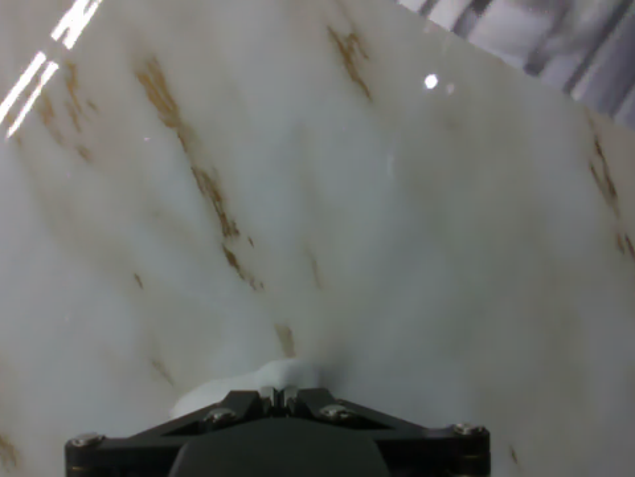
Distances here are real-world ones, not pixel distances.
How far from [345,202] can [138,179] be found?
10.3cm

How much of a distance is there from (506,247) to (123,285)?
0.604 feet

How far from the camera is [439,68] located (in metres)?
0.293

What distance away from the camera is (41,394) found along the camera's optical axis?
0.286 metres

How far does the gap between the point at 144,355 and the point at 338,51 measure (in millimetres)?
176

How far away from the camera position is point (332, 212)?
0.947 ft

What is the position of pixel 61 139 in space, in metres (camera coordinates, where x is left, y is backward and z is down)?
(0.128, -0.294, -0.049)

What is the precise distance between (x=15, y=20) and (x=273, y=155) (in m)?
0.150

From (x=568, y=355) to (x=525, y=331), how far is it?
2.1 centimetres

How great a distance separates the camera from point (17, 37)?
0.976ft

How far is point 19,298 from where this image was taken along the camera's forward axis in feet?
0.947

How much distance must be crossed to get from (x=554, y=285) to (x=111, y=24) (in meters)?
0.250

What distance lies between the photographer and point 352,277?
0.286 m

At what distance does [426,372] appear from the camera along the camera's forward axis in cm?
28.3

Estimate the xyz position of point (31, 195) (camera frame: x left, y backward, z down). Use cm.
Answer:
(14.3, -29.2, -2.1)

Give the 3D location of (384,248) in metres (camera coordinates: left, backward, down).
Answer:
(-0.032, -0.287, 0.005)

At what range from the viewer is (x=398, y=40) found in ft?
0.966

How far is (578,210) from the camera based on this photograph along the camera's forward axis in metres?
0.287
